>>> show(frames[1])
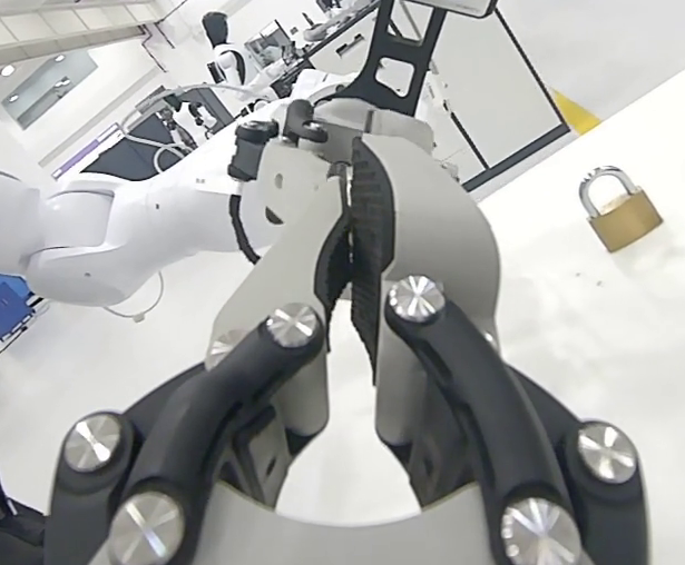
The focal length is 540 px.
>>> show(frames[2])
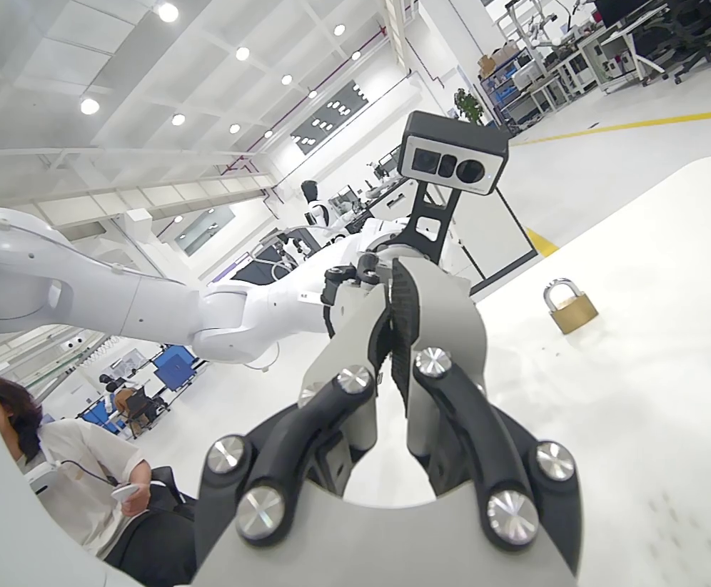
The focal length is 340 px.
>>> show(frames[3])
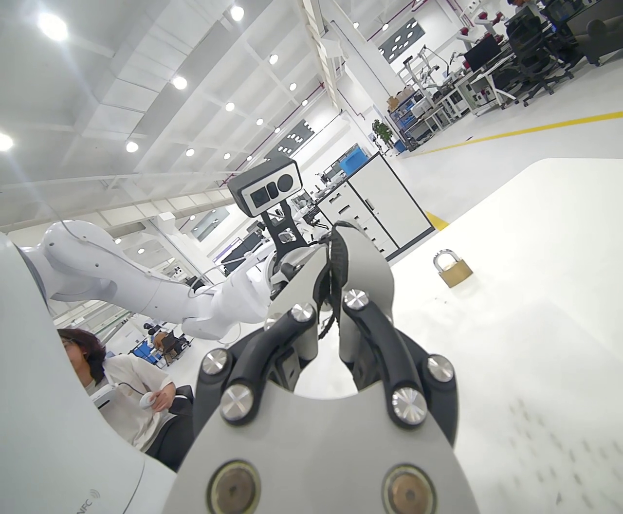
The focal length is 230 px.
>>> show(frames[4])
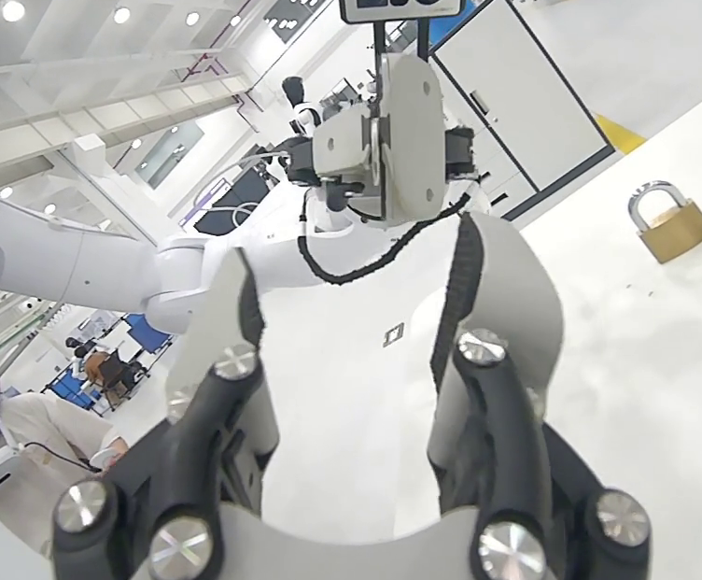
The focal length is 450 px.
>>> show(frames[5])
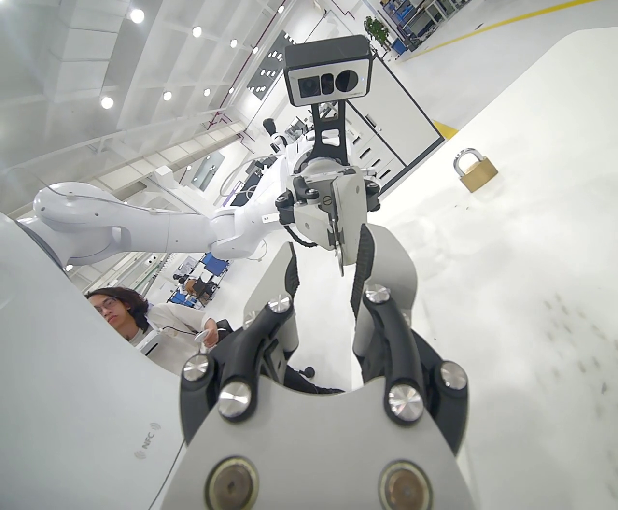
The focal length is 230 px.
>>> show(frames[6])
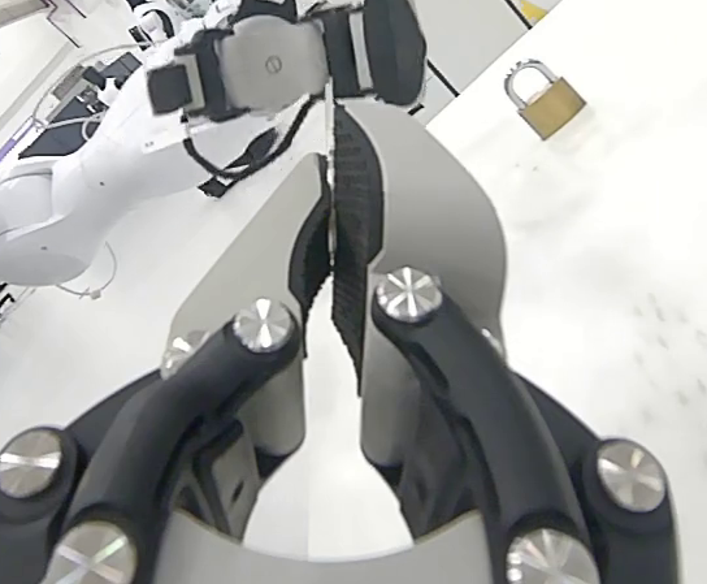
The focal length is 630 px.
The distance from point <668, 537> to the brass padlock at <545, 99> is 0.46 metres.
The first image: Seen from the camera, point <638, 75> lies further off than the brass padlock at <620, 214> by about 1.85 metres.
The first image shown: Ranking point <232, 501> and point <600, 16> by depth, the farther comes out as point <600, 16>.
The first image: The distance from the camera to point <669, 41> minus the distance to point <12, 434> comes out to -1.37 metres.
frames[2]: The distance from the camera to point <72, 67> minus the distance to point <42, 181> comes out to -0.89 metres.
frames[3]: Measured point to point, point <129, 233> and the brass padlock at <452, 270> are 6.34 metres apart.
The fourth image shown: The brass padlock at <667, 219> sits 0.34 metres from the camera.
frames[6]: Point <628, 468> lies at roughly 0.08 metres from the camera.
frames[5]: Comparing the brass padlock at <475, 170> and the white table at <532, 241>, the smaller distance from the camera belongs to the white table.
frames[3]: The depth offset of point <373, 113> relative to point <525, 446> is 6.10 metres.
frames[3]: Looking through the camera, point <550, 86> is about 3.08 metres away.
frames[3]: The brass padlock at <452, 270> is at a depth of 0.38 metres.
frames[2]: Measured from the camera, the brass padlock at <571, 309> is 0.37 metres away.
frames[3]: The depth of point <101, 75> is 2.61 metres.
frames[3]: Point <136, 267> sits 0.44 metres from the camera.
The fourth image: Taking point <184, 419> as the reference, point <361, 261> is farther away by 0.23 metres.
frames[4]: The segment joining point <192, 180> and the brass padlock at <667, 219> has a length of 5.64 metres.
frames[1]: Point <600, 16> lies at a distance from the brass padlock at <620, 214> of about 3.52 metres.
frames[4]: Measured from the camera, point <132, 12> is 4.73 metres away.
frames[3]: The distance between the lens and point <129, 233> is 4.94 metres.
